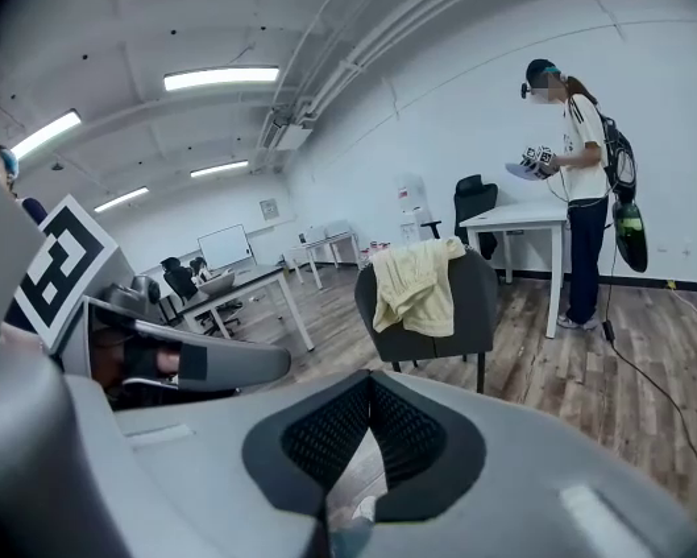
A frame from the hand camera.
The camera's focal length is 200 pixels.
**How far is the chair at x=469, y=309 away from the surface at x=319, y=207? Not visible? Then just say 'NOT_FOUND'.**
About 422.9 cm, straight-line.

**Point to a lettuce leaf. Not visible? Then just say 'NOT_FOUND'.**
NOT_FOUND

**Tell me the distance from the viewpoint to the surface at x=510, y=147.**
116.1 cm.

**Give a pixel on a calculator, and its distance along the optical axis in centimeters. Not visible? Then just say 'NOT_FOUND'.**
NOT_FOUND

**So how far away from us is the garment at x=419, y=286 in this picture? Not visible? Then just say 'NOT_FOUND'.**
Looks like 38.0 cm.

